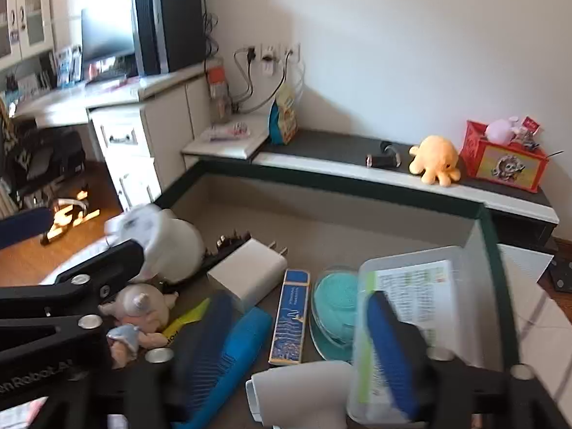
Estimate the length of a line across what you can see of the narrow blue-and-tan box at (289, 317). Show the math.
True size ≈ 2.1 cm
Opposite edges: (276, 315), (307, 320)
Size in pixels = √((307 − 276)² + (320 − 315)²) = 31 px
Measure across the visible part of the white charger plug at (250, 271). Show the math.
True size ≈ 4.3 cm
Opposite edges: (232, 251), (270, 292)
Size in pixels = √((270 − 232)² + (292 − 251)²) = 56 px
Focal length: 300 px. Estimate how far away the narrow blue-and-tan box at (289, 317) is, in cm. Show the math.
Distance from the camera = focal length × true size ÷ size in pixels = 300 × 2.1 ÷ 31 = 20.3 cm
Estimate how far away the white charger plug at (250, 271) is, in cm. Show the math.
Distance from the camera = focal length × true size ÷ size in pixels = 300 × 4.3 ÷ 56 = 23.0 cm
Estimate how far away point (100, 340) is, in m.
0.071
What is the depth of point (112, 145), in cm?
95.9
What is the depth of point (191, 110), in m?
1.092
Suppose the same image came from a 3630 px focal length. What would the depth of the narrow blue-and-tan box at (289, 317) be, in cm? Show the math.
Distance from the camera = focal length × true size ÷ size in pixels = 3630 × 2.1 ÷ 31 = 245.9 cm
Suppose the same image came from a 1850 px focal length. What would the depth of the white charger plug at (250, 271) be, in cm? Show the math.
Distance from the camera = focal length × true size ÷ size in pixels = 1850 × 4.3 ÷ 56 = 142.1 cm
